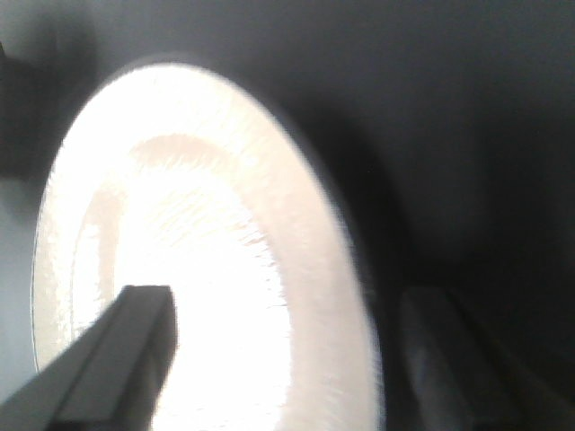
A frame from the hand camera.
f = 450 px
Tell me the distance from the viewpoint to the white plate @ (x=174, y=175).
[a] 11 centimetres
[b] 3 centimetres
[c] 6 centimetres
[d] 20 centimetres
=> [d]
